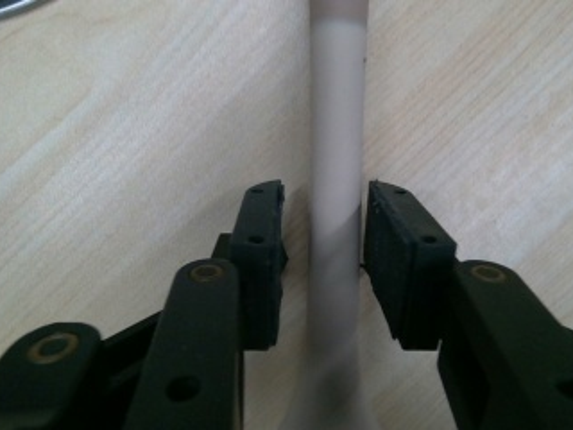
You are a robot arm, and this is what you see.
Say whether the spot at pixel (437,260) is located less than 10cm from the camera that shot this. Yes.
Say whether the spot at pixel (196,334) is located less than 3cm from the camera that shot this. No.
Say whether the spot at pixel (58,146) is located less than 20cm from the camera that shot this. Yes.
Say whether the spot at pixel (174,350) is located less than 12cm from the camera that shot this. Yes.
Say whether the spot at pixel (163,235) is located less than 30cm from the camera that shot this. Yes.
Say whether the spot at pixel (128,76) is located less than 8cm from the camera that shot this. No.
